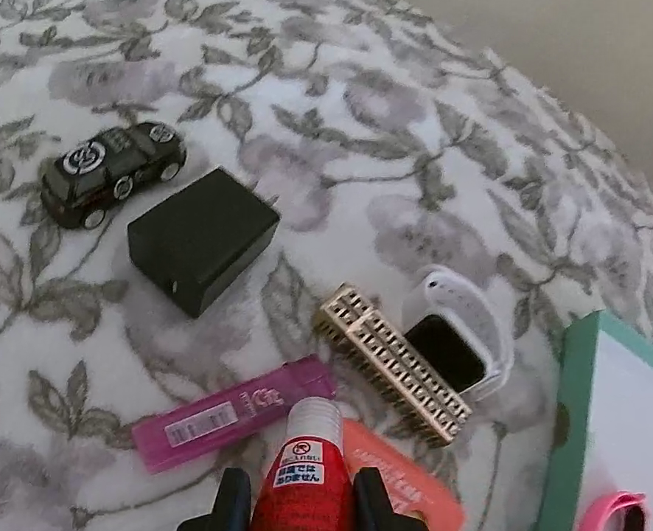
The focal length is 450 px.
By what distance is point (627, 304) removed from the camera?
0.283m

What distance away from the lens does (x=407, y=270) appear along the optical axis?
0.743 feet

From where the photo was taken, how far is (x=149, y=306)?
0.178 meters

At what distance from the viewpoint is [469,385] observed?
0.603 ft

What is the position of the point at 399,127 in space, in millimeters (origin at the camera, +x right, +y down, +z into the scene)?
(46, -90, 279)

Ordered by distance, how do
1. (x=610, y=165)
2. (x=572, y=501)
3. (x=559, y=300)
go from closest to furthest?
1. (x=572, y=501)
2. (x=559, y=300)
3. (x=610, y=165)

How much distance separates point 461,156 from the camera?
28.8 cm

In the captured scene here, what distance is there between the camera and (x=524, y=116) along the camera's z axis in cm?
35.1

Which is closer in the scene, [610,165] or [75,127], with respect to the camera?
[75,127]

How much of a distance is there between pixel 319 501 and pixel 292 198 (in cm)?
15.7

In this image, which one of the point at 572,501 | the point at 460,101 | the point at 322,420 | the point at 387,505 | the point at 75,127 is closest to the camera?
the point at 387,505

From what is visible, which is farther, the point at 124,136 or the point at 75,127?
the point at 75,127

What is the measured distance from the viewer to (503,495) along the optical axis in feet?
0.601

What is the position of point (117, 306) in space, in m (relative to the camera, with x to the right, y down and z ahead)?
(-0.086, 0.014, 0.173)

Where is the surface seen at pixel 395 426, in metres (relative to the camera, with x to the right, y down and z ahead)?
(0.030, 0.068, 0.184)

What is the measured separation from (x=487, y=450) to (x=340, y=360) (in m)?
0.084

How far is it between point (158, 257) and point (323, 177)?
0.351 feet

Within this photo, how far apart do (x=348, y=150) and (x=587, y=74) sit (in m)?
0.340

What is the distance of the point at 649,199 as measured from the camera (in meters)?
0.380

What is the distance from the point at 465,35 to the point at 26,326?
1.444ft

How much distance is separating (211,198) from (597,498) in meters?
0.249

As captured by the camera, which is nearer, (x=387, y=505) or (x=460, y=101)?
(x=387, y=505)

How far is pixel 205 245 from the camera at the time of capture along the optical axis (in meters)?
0.168
